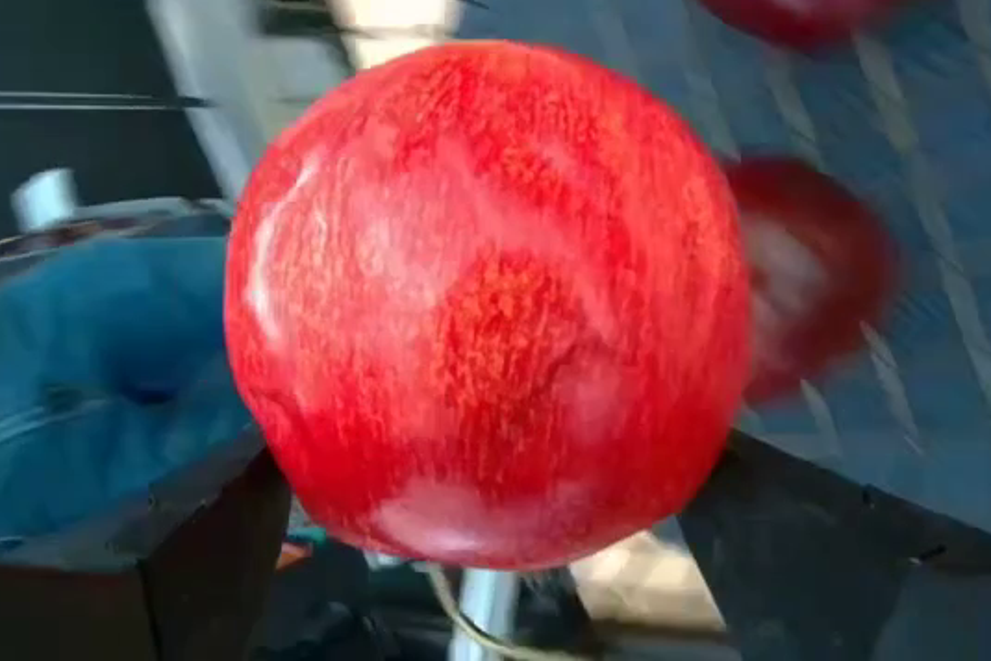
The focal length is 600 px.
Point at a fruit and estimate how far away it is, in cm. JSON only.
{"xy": [491, 326], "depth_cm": 7.0}
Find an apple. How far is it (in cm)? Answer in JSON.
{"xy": [815, 28], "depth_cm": 17.1}
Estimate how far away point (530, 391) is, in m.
0.071
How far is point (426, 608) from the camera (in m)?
0.468
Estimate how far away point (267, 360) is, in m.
0.078
